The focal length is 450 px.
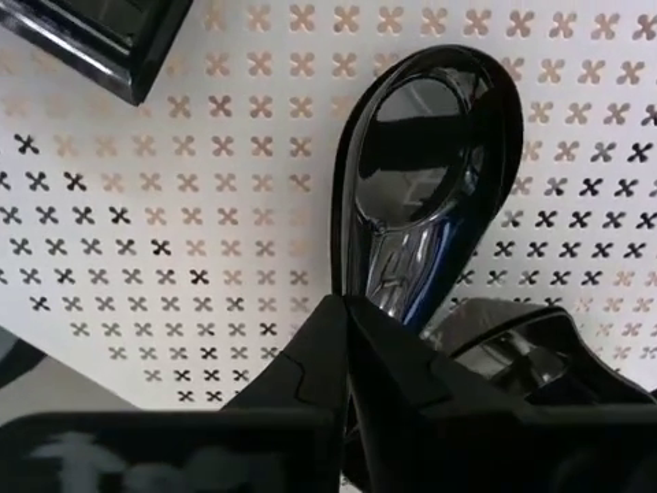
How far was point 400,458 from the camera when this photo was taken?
67 mm

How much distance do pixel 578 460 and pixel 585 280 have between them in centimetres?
13.9

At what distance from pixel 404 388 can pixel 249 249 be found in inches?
3.58

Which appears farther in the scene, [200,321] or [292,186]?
[200,321]

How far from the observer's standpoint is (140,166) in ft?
0.42

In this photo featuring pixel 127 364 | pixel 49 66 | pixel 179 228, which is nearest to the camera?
pixel 49 66

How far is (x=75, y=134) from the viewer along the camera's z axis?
0.12 meters

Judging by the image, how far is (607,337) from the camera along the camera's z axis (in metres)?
0.17

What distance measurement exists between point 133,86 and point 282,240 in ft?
0.21

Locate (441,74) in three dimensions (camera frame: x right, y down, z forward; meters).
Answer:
(0.030, -0.046, 0.119)

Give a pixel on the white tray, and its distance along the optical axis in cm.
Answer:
(643, 178), 14.0 cm

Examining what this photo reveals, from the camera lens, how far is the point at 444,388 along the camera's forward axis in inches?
2.51

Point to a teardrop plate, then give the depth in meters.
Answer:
(426, 163), 0.126 meters

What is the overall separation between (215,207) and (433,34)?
0.08 metres

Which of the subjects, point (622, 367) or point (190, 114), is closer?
point (190, 114)

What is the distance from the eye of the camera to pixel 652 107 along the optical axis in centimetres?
12.9

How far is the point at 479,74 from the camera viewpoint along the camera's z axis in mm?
119

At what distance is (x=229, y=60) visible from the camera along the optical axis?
117 mm

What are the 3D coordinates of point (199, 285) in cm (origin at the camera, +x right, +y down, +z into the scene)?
(-4.4, 1.3, 15.1)
